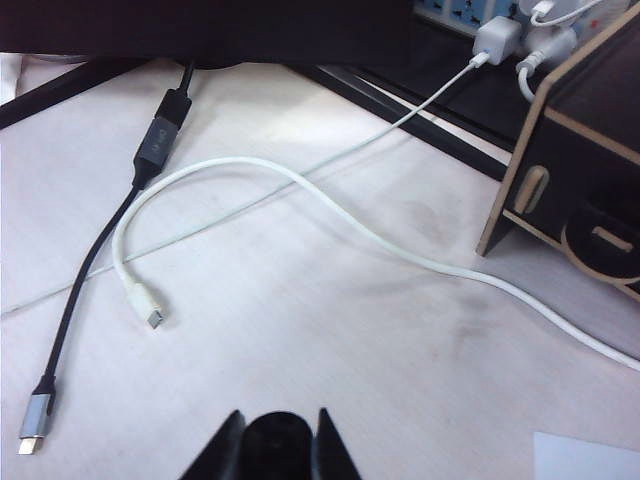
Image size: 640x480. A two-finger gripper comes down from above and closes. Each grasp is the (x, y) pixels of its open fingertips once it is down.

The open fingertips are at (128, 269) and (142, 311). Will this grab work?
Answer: No

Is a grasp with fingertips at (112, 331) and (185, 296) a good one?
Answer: Yes

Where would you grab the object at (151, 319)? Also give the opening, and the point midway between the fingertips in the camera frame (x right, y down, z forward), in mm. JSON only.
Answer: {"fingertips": [[107, 306], [161, 273]], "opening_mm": 34, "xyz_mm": [-112, 30, 268]}

